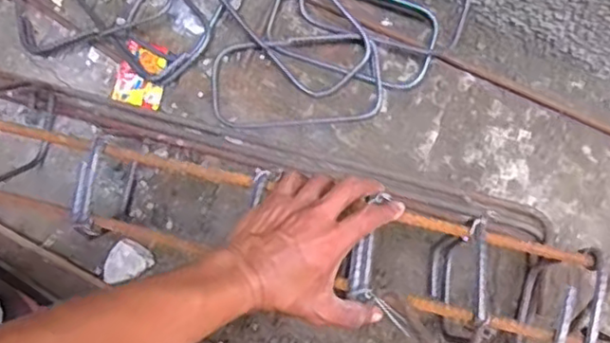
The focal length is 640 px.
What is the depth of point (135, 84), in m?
0.799
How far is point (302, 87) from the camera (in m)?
0.756
